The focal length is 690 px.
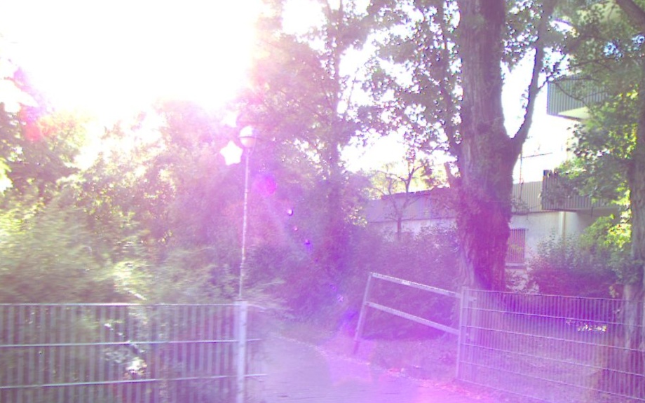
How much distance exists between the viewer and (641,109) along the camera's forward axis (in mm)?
7826

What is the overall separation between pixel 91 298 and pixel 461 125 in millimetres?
7801

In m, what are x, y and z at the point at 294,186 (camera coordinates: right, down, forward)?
(-0.72, -0.36, 17.56)

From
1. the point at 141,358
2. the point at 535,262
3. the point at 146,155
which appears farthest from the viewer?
the point at 146,155

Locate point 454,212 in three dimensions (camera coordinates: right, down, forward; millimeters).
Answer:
(2060, 176, 10813)

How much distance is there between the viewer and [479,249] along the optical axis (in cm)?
1081

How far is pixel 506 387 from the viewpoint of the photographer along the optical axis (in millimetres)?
7246

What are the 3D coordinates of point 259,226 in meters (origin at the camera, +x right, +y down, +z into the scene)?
(-1.52, 0.58, 16.75)

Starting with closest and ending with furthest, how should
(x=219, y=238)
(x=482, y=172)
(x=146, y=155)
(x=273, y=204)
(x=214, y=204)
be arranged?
(x=482, y=172), (x=273, y=204), (x=219, y=238), (x=214, y=204), (x=146, y=155)

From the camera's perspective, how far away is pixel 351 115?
12458mm

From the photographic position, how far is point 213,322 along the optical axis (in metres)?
4.09

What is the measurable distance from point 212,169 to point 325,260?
6867 mm

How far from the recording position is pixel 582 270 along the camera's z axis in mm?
11923

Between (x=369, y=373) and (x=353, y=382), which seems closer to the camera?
(x=353, y=382)

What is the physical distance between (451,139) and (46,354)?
8677 mm

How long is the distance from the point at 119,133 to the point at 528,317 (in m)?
22.4

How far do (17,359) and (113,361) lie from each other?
704mm

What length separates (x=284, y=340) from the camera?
10.4 metres

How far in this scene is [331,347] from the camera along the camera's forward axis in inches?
391

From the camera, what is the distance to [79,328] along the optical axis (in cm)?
364

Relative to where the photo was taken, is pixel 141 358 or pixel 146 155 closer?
pixel 141 358

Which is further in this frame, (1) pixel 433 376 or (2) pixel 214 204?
(2) pixel 214 204

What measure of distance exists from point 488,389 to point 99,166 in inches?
974
